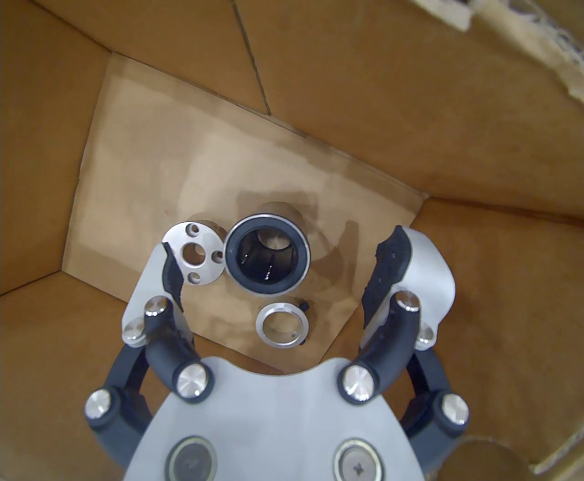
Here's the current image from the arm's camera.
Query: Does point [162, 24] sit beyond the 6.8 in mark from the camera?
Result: Nope.
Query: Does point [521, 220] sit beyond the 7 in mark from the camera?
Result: Nope.
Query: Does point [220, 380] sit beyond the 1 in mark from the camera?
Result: Yep.
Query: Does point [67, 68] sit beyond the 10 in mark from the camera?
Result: Nope.
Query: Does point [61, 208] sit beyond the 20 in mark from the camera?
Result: Nope.
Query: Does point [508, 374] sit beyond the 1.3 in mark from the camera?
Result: Yep.
